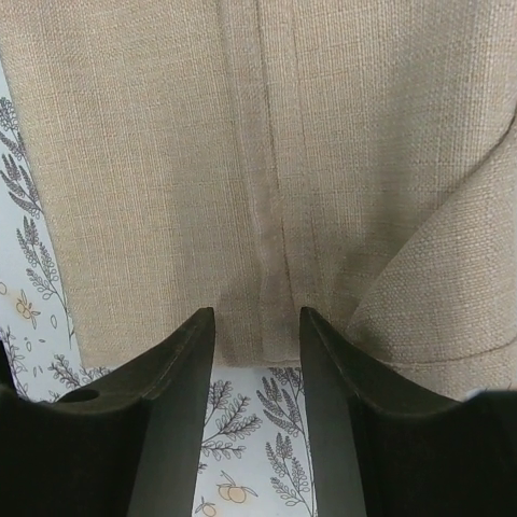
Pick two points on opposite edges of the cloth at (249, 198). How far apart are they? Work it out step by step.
Physical span ≈ 15.7 cm
Endpoints: (41, 198), (516, 198)
Span in the image = 516 - 41 = 475 px
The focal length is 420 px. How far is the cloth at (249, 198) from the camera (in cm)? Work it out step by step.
Depth = focal length · physical span / span in the image = 420 · 15.7 / 475 = 13.9 cm
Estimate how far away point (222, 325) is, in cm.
16.1
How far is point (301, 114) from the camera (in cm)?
13.6
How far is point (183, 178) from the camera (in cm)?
15.3
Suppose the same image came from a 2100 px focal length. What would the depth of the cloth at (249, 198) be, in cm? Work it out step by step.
Depth = focal length · physical span / span in the image = 2100 · 15.7 / 475 = 69.4 cm
